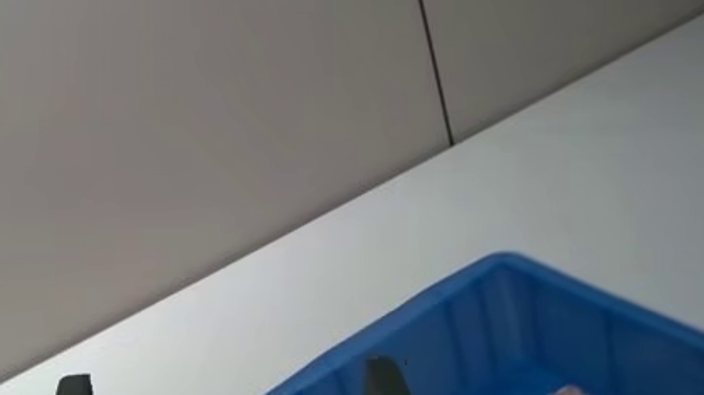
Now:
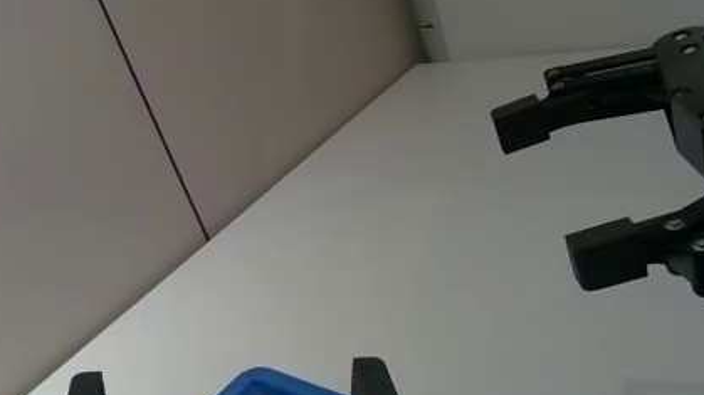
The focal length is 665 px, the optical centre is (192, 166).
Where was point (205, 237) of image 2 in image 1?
[450, 142]
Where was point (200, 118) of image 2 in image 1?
[472, 19]
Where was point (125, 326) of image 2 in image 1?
[358, 208]
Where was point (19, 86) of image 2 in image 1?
out of view
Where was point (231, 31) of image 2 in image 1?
out of view
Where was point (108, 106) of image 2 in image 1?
out of view
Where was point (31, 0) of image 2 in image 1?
out of view
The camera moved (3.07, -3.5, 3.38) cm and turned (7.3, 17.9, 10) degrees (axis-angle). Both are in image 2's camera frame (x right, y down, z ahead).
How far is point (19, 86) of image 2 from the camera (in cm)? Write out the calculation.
Match in image 1: out of view, so can't triangulate
Estimated depth ~ 54.7 cm
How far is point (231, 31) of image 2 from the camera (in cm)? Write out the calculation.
Match in image 1: out of view, so can't triangulate
Estimated depth ~ 68.5 cm
